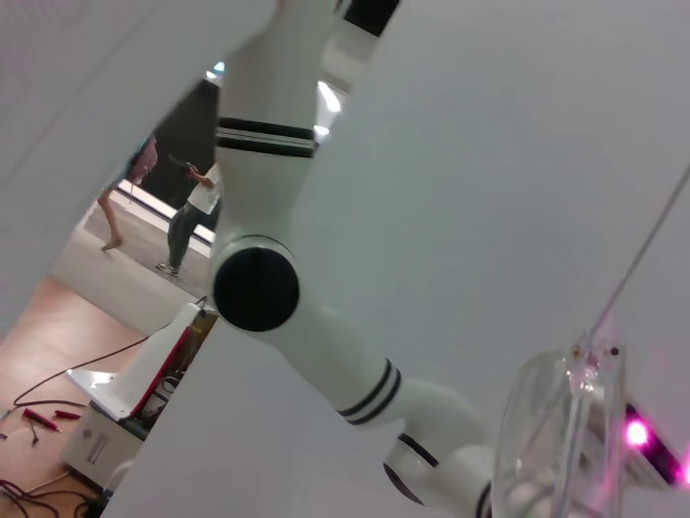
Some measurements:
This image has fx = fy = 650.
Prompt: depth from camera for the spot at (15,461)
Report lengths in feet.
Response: The camera is 6.3ft from the spot at (15,461).

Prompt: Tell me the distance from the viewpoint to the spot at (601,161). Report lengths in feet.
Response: It's 2.4ft away.

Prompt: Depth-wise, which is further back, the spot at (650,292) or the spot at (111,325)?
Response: The spot at (111,325) is further away.

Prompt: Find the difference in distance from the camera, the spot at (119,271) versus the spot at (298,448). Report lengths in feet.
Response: The spot at (119,271) is farther by 8.8ft.

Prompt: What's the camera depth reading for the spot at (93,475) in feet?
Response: About 6.5ft from the camera.

